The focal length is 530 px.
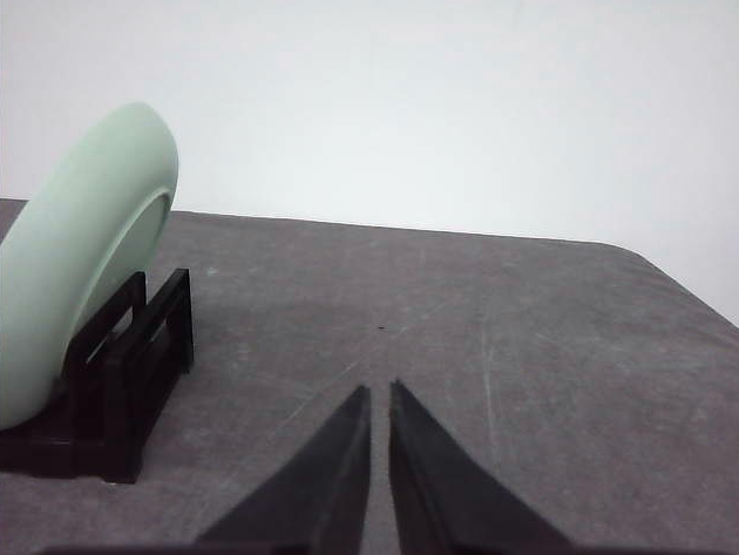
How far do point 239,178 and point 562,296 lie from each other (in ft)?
1.44

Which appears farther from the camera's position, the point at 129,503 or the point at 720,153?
the point at 720,153

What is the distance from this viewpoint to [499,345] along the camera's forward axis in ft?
1.54

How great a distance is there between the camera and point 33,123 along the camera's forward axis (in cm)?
68.8

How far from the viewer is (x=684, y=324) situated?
1.791 feet

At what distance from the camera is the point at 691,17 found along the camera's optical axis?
0.65 metres

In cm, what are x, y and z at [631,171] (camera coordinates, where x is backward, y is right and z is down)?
(-72.3, 35.9, -14.5)

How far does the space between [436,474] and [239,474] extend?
25.1 centimetres

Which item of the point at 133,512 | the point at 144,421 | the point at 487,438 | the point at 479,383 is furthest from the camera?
the point at 479,383

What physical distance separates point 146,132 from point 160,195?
0.134ft

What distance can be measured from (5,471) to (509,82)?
25.48 inches

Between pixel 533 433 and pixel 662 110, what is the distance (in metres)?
0.54

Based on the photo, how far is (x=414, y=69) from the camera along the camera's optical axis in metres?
0.67

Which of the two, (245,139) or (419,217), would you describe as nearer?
(245,139)

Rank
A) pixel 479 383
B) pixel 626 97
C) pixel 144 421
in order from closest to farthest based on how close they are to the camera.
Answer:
pixel 144 421, pixel 479 383, pixel 626 97

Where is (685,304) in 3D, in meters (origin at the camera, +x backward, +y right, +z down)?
(-0.592, 0.355, 0.030)

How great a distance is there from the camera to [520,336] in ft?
1.60

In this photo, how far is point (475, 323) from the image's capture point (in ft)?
1.66

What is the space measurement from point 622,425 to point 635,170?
463 mm

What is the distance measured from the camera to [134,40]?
65.4 centimetres

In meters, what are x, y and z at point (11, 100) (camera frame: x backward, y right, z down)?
(-0.677, -0.452, -0.224)

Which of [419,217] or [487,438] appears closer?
[487,438]

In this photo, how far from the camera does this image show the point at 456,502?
2.99 inches
